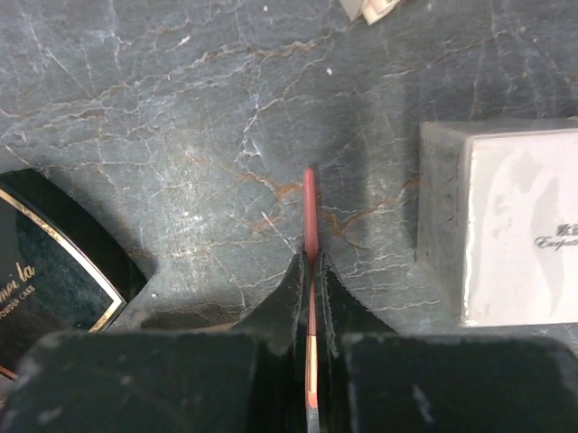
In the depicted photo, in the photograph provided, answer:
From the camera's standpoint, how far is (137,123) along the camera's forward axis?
0.145m

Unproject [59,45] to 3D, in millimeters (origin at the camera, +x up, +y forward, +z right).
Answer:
(59, 139, -78)

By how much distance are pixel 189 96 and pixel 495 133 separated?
0.331 ft

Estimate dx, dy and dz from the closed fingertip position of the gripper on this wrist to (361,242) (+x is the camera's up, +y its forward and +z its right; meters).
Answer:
(0.007, 0.004, 0.019)

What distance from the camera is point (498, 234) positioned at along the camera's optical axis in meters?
0.100

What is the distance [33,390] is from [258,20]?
0.128 metres

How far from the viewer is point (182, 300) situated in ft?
0.542

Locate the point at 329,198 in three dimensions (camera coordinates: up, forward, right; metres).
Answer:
(0.007, 0.149, 0.016)

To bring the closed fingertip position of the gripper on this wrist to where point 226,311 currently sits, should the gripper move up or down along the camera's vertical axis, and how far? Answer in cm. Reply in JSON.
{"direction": "down", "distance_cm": 2.3}

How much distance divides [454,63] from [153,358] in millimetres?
136

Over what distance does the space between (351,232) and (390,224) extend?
1.5 centimetres

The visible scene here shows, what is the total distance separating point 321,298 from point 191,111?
0.085m

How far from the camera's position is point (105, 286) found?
0.145 metres

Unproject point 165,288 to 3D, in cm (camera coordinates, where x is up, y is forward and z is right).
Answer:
(-3.0, 16.4, -5.0)

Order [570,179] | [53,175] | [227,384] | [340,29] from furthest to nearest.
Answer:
[53,175]
[340,29]
[570,179]
[227,384]

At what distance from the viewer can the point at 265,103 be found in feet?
0.459

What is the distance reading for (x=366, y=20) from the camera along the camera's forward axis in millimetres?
130

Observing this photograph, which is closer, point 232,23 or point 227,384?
point 227,384

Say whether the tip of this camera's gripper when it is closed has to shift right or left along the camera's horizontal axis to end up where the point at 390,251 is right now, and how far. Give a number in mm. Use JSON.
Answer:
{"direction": "right", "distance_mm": 31}

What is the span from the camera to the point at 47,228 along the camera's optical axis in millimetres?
139

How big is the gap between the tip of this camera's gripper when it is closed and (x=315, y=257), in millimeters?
11

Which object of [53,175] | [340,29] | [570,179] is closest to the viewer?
[570,179]

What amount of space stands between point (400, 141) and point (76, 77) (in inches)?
4.61

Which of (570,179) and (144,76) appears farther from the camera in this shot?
(144,76)

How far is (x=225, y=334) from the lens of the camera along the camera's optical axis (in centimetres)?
3.5

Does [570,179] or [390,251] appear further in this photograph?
[390,251]

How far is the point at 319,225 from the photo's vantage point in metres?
0.152
